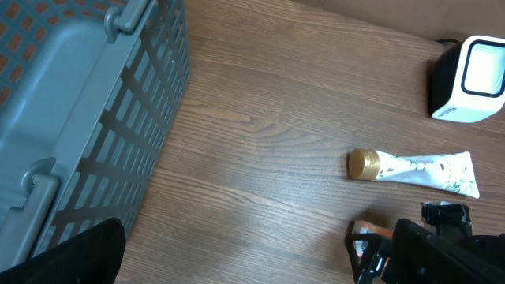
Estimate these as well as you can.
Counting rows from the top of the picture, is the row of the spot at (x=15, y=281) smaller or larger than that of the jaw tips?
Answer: larger
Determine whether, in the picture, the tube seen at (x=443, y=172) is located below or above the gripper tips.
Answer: above
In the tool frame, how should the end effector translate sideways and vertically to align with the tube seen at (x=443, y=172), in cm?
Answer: right: 28.9 and down: 13.9
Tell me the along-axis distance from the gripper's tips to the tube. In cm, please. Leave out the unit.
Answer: 25.8
